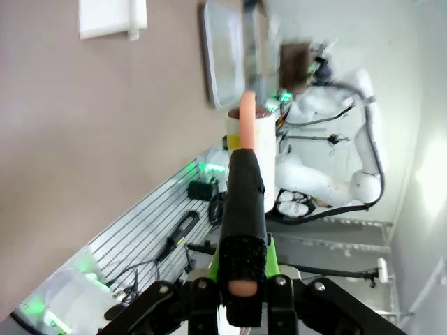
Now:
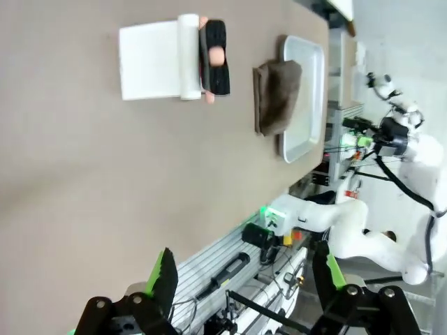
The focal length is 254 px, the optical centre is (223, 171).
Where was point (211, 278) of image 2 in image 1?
[167, 237]
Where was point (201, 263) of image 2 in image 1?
[154, 221]
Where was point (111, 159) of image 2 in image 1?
[69, 88]
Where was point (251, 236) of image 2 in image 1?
[197, 193]
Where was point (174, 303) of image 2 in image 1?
[136, 264]
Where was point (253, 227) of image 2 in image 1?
[197, 184]
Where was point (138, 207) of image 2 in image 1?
[94, 136]
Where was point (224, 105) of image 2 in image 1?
[159, 51]
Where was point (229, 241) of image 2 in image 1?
[176, 198]
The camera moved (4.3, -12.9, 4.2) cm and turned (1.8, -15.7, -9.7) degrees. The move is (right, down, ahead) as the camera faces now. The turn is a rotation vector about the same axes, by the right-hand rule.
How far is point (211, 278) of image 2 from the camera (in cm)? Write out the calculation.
Match in image 1: (167, 237)
Lens distortion: too large to triangulate
Estimated depth ~ 83.5 cm
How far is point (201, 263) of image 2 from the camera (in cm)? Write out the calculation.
Match in image 1: (154, 221)
Lens distortion: too large to triangulate
Estimated depth ~ 77.7 cm
